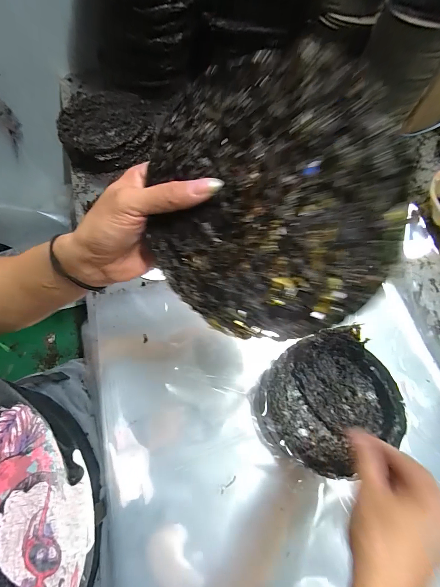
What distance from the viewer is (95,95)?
66.5 cm

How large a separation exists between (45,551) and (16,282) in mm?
236

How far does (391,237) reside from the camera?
20.6cm

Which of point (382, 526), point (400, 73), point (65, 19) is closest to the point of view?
point (382, 526)

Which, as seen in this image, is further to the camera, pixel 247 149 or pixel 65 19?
pixel 65 19

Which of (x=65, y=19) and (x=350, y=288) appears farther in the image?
(x=65, y=19)

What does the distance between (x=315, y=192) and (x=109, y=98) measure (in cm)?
69.3

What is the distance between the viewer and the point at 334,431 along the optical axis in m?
0.403

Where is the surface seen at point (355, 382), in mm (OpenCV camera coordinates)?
(210, 138, 436)

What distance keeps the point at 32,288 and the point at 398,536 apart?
0.380m

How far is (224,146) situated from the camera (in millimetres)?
206

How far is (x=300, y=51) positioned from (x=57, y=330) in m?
1.193

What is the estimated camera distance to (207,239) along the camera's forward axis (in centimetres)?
22.5

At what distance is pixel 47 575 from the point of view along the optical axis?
0.192 metres

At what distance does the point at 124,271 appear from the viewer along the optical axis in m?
0.245

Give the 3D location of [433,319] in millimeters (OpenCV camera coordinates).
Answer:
(373, 45, 499)

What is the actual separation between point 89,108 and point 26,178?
0.433m

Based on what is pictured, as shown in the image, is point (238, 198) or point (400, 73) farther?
point (400, 73)

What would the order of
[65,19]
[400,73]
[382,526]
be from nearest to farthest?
[382,526] < [400,73] < [65,19]

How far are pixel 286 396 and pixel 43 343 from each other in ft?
3.395

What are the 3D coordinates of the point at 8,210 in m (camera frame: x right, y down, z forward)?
(-0.580, -0.227, 0.733)

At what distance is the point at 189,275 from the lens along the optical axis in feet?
0.779

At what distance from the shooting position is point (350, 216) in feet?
0.676
